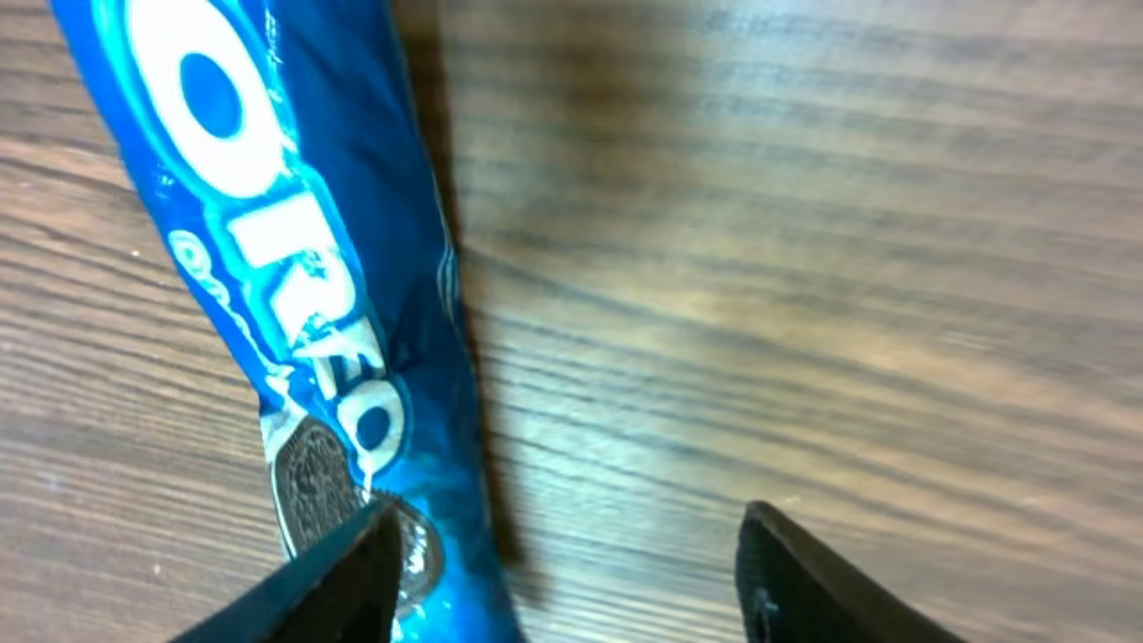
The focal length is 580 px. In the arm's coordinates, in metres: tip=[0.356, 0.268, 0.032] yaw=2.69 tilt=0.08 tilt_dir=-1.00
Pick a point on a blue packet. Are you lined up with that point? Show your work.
Blue packet: pixel (252, 95)
Spot straight below the gripper: (579, 401)
Error right in the picture ~ -0.044 m
Error up in the picture ~ 0.066 m
Picture right, in the arm's axes = (cos(yaw), sin(yaw)) = (cos(2.69), sin(2.69)) = (-0.900, 0.436)
Picture up, in the arm's axes = (-sin(yaw), cos(yaw)) = (-0.436, -0.900)
Move = error right * picture right + error up * picture up = -0.044 * (-0.900, 0.436) + 0.066 * (-0.436, -0.900) = (0.011, -0.079) m
New position = tip + move = (0.356, 0.268) + (0.011, -0.079) = (0.367, 0.189) m
Distance to move = sqrt(0.011**2 + (-0.079)**2) = 0.080 m
Lined up (within 0.02 m)? 0.080 >= 0.02, so no
